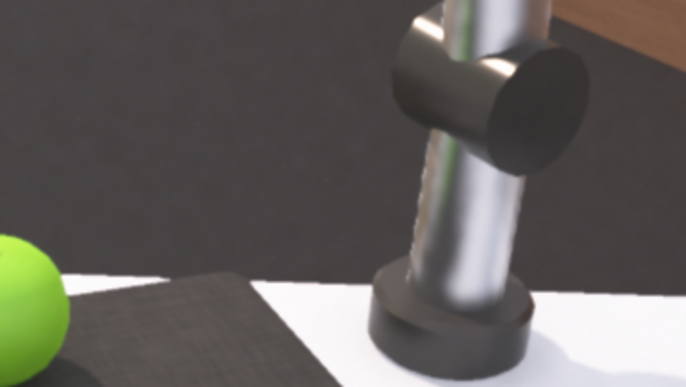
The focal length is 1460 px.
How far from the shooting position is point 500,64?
2.381ft

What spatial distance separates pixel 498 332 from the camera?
788 millimetres

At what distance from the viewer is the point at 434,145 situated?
2.538 feet

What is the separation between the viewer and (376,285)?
0.817 metres

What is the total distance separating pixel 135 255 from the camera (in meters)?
2.655

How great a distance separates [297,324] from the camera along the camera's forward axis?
0.834m

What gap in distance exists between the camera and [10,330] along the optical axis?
2.293 ft
